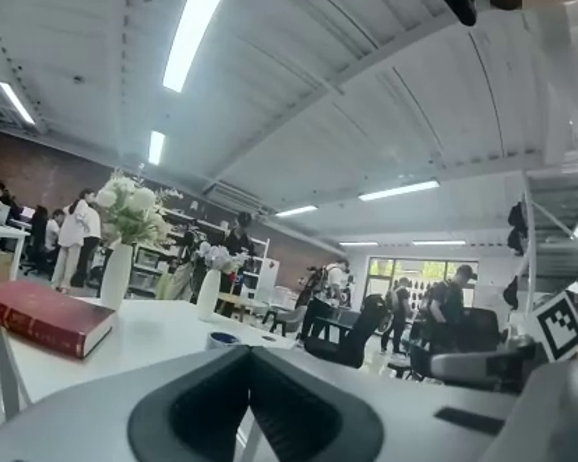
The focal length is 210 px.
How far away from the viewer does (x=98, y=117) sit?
2.465 m

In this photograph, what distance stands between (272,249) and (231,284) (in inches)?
115.56

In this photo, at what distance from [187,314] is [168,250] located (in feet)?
12.107

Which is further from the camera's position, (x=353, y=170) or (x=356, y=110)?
(x=353, y=170)

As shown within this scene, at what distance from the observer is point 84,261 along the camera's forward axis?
7.578ft

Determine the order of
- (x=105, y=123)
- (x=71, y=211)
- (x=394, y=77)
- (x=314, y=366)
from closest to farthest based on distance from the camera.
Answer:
(x=314, y=366) → (x=394, y=77) → (x=71, y=211) → (x=105, y=123)

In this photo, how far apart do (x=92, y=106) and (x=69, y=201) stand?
2060mm

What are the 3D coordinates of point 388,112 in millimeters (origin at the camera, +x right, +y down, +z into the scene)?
(1116, -1280, 2122)

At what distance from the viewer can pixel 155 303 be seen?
28.49 inches

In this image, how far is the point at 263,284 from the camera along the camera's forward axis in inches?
190.34

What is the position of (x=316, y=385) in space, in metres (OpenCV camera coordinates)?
(0.012, 0.057, 0.068)

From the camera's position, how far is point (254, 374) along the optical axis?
9.3 cm

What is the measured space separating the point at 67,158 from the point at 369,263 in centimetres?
758.4

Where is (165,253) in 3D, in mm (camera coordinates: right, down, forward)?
(-2472, 436, 3745)

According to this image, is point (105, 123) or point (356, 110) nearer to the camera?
point (356, 110)

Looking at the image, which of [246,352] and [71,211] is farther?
[71,211]

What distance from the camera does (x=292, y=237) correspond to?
5186 mm

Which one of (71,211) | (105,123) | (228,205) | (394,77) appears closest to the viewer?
(394,77)

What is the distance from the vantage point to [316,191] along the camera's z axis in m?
4.412

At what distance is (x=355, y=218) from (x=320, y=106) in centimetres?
346.4

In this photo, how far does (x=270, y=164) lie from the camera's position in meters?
3.609

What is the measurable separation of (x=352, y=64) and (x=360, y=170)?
1868 mm

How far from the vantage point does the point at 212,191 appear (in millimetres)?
4553
